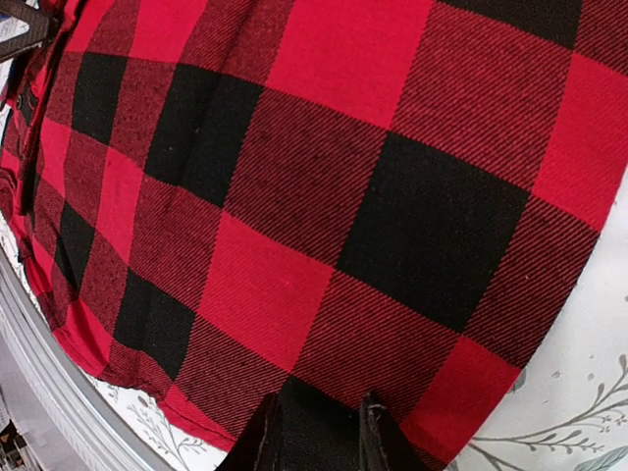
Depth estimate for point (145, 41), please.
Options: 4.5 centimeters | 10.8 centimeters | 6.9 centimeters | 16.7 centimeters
10.8 centimeters
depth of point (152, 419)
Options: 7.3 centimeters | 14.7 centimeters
14.7 centimeters
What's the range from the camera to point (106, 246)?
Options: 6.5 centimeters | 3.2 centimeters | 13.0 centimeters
13.0 centimeters
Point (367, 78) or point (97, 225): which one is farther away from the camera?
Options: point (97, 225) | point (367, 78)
point (97, 225)
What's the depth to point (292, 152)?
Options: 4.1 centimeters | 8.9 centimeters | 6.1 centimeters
8.9 centimeters
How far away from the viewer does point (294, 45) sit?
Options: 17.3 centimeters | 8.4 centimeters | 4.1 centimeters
8.4 centimeters
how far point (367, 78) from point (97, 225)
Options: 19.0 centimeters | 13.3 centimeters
13.3 centimeters
